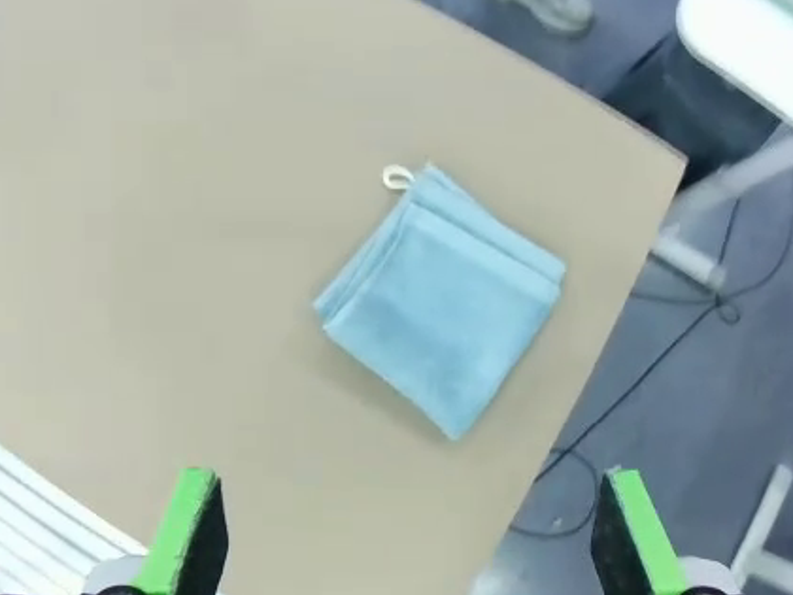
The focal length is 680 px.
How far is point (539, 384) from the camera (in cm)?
63.3
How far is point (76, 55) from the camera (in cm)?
62.6
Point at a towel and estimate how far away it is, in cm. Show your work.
Pixel: (440, 301)
Edges: (382, 377), (505, 226)
Span in pixels = sqrt((505 - 382)^2 + (377 - 226)^2) = 195 px
Actual span ≈ 17.8 cm
Depth = focal length * actual span / span in pixels = 680 * 17.8 / 195 = 62.1 cm
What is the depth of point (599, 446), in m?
1.53
